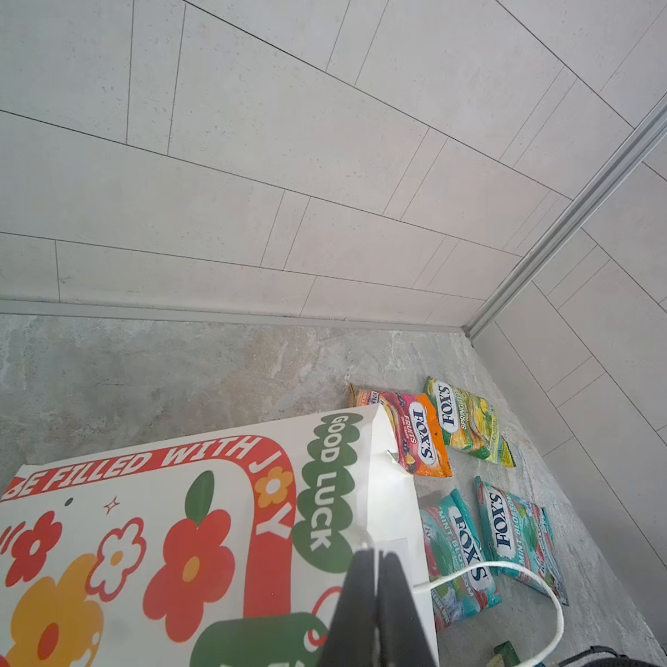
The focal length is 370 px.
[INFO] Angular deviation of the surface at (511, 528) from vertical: 88 degrees
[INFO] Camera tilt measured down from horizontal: 39 degrees
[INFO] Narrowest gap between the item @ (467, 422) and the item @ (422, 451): 2 cm
